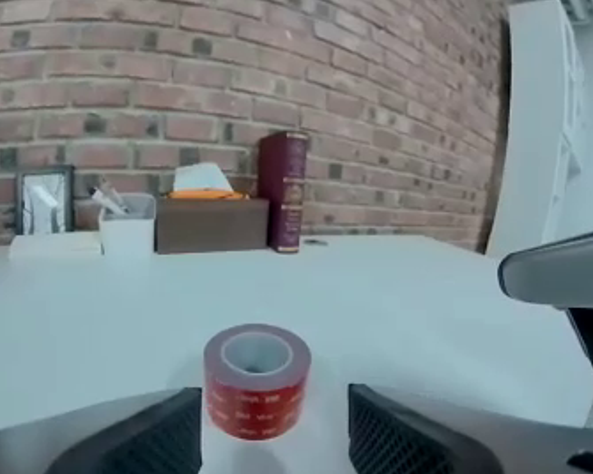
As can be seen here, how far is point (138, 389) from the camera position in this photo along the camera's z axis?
0.156 meters

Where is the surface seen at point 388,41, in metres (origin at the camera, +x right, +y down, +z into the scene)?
(0.281, -0.593, 0.702)

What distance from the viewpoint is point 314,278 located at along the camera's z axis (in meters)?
0.411

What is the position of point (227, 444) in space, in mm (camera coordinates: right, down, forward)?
(-40, 122, 129)

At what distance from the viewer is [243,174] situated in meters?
0.596

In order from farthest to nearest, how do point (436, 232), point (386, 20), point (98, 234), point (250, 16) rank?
point (436, 232), point (386, 20), point (250, 16), point (98, 234)

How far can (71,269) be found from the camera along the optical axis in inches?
12.64

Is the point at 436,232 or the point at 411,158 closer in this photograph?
the point at 411,158

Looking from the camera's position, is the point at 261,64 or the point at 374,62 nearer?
the point at 261,64

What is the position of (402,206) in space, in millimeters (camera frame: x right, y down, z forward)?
(360, -107, 883)

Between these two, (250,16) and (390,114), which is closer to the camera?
(250,16)

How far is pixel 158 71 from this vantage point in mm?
456

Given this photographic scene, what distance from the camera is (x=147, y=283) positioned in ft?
1.051

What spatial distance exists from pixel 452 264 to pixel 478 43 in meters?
1.071

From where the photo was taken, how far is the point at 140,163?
485mm

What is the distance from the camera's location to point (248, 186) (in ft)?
1.996

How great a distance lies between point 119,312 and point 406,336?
31.1 cm

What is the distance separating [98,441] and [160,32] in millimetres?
648

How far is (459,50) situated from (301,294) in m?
1.163

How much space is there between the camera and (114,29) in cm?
38.9

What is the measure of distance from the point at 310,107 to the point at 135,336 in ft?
2.036

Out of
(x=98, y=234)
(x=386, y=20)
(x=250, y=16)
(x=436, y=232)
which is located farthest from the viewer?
(x=436, y=232)

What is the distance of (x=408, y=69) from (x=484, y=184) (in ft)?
2.369
